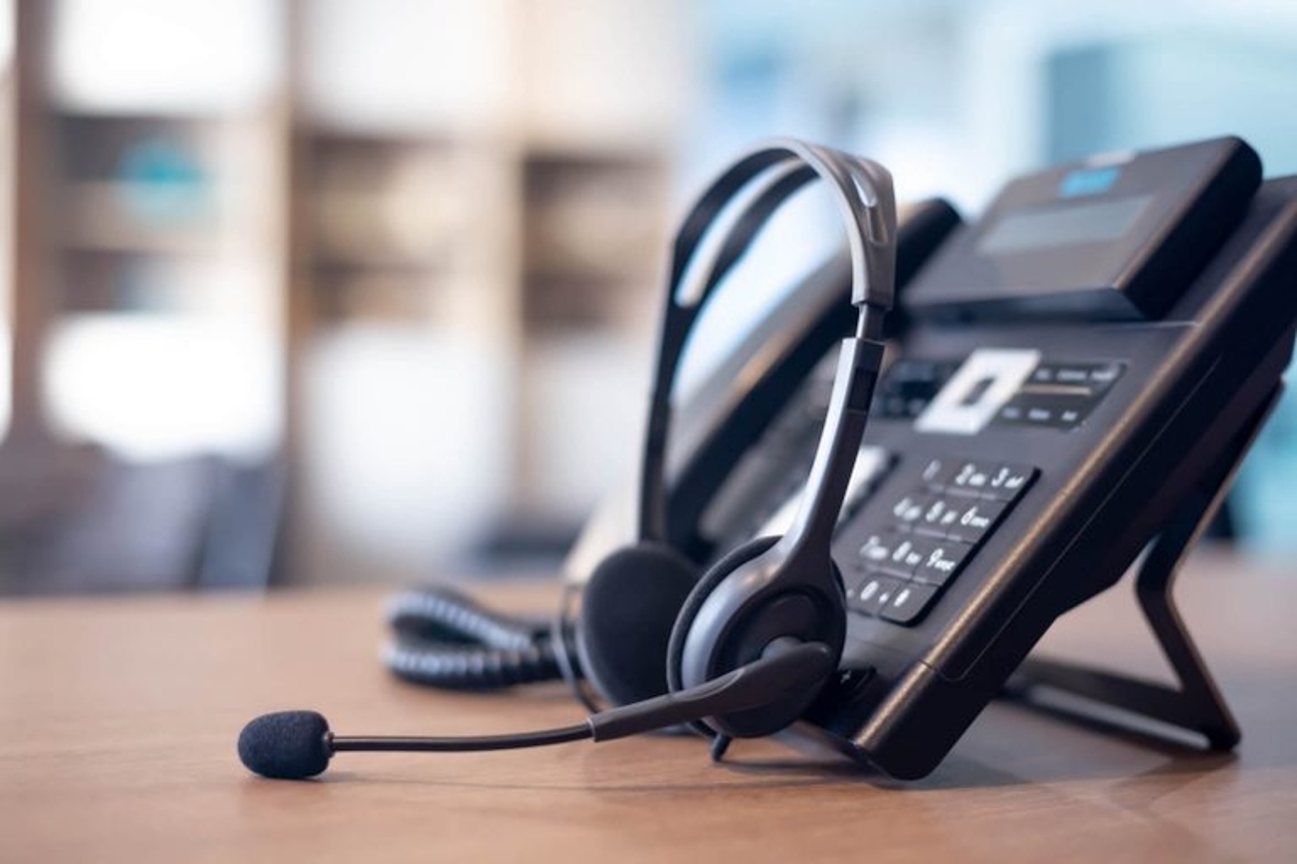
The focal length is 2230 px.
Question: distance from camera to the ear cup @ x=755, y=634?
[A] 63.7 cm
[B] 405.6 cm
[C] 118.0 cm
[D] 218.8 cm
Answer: [A] 63.7 cm

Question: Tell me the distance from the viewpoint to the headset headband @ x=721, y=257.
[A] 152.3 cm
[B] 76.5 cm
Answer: [B] 76.5 cm

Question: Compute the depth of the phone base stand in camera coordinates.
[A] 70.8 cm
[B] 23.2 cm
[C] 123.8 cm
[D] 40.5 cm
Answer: [A] 70.8 cm

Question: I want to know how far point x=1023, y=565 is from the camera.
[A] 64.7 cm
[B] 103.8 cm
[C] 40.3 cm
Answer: [A] 64.7 cm

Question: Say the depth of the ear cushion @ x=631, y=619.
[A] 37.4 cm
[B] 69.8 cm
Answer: [B] 69.8 cm

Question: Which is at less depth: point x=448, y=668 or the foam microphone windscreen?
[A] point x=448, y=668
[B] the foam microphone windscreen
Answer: [B] the foam microphone windscreen

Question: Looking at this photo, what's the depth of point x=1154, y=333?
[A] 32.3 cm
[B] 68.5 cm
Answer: [B] 68.5 cm

